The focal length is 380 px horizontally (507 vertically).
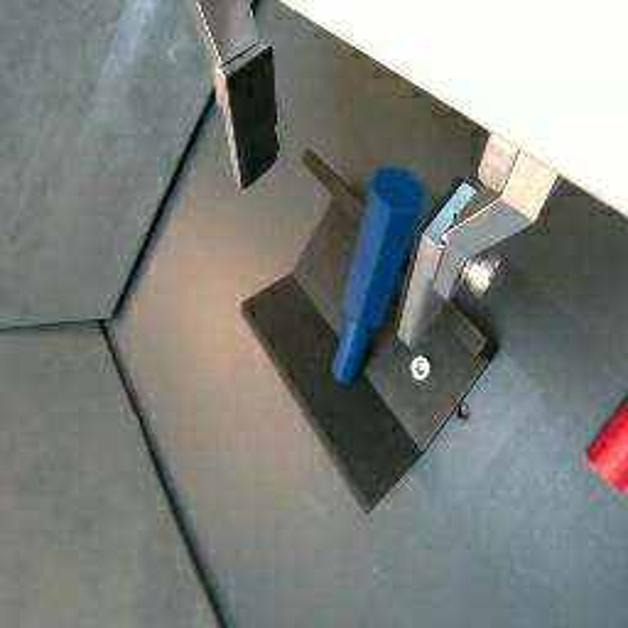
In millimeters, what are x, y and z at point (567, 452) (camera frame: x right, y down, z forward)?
(122, 49, 177)

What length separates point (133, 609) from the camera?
272 mm

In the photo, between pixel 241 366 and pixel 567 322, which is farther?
pixel 241 366

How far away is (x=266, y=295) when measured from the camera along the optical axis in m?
0.248

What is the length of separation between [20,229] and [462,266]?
39.0cm

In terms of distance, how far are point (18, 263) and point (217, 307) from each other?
0.207 m

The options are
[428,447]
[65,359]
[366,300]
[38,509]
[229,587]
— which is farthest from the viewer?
[65,359]

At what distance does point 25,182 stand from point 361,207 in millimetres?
314

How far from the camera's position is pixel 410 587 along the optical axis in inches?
8.26

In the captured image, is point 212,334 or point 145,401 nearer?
point 212,334

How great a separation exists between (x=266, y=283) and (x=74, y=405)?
206mm

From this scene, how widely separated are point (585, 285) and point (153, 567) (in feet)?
1.017

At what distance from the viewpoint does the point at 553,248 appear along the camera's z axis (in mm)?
186

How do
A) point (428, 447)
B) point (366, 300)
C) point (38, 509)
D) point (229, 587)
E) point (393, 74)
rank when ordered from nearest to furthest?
point (366, 300), point (428, 447), point (393, 74), point (229, 587), point (38, 509)

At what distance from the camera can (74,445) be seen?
0.326m

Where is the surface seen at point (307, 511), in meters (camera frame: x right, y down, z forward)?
(0.000, 0.096, 0.248)

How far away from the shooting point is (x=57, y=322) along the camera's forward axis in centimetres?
37.7

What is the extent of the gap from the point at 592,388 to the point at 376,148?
152 millimetres

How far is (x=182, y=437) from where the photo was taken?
0.316 meters

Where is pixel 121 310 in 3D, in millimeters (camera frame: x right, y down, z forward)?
(-183, -3, 376)

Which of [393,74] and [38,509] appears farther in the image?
[38,509]

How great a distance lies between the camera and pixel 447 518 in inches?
7.98

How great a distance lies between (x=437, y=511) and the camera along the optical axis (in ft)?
0.674
